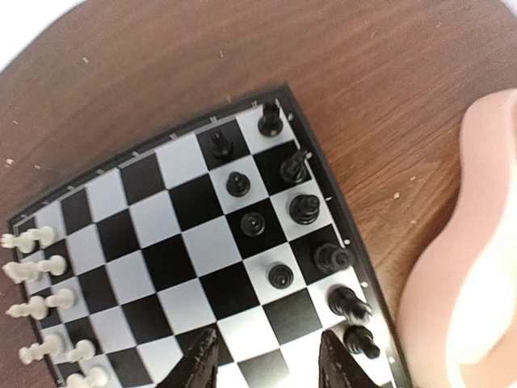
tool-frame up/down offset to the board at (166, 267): down 23 mm
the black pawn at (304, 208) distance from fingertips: 91 mm
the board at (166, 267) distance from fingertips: 103 mm
